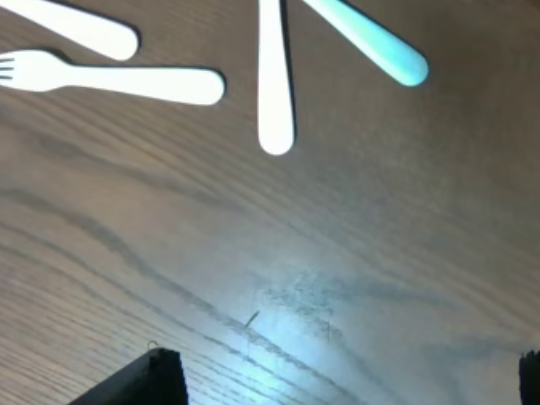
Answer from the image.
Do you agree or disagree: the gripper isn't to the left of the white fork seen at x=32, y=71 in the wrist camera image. Agree
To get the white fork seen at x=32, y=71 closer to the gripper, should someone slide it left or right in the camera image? Right
